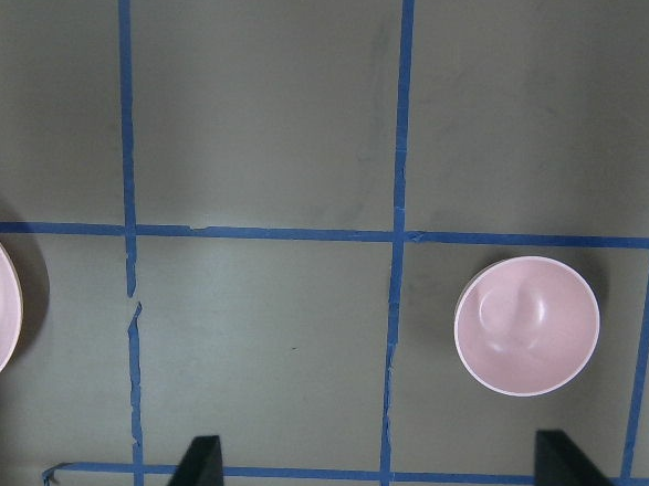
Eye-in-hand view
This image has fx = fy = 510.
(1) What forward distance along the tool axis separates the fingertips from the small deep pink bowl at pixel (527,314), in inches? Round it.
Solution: 12 in.
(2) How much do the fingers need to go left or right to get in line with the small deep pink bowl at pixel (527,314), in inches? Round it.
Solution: Right 6 in.
